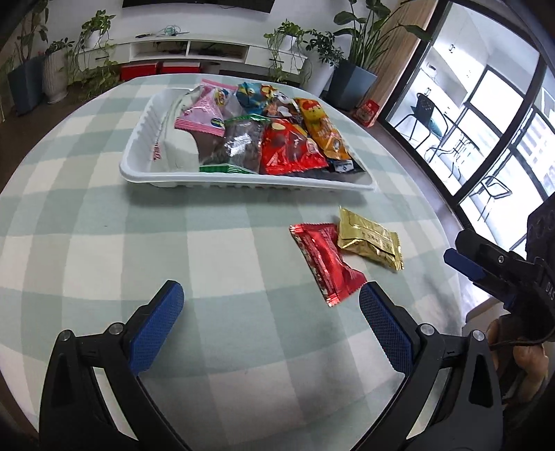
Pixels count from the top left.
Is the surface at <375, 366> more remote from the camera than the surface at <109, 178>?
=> no
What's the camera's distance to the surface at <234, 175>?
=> roughly 16.7 cm
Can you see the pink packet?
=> yes
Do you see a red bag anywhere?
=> yes
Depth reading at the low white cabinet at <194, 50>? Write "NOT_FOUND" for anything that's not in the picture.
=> roughly 132.5 cm
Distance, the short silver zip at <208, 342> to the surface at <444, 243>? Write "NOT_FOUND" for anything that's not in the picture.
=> NOT_FOUND
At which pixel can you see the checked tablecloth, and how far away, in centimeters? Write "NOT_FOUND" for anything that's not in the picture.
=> <225, 250>, 15.9 cm
